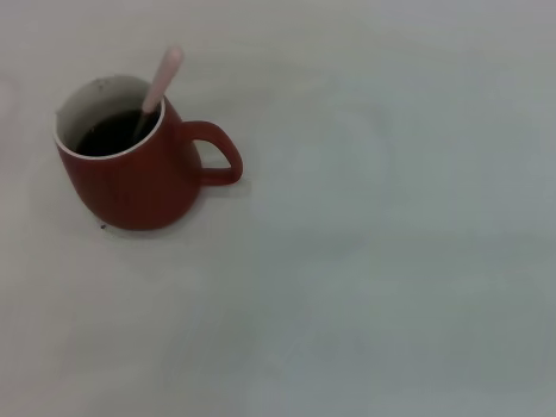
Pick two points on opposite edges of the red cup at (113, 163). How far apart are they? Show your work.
Real size ≈ 9.2 cm
Opposite edges: (75, 188), (180, 120)
Size in pixels = √((180 - 75)² + (188 - 120)²) = 125 px
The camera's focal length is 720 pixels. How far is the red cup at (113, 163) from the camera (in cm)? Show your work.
Distance = focal length × real size / size in pixels = 720 × 9.2 / 125 = 53.0 cm
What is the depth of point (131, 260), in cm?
55.2
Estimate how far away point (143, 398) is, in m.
0.497
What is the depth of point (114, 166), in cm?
50.1
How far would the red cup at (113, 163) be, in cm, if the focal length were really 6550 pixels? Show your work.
Distance = focal length × real size / size in pixels = 6550 × 9.2 / 125 = 482.1 cm
